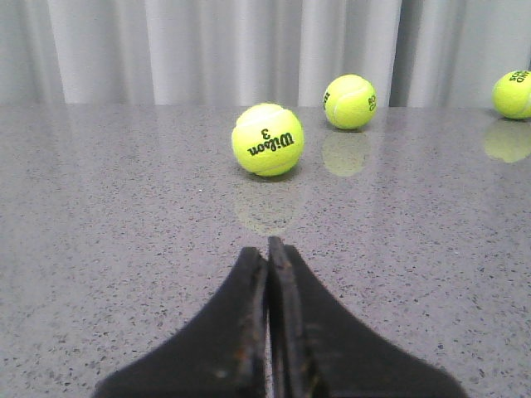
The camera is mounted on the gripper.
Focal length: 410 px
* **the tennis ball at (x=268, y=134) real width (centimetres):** 6
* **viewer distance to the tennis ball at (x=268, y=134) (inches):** 14
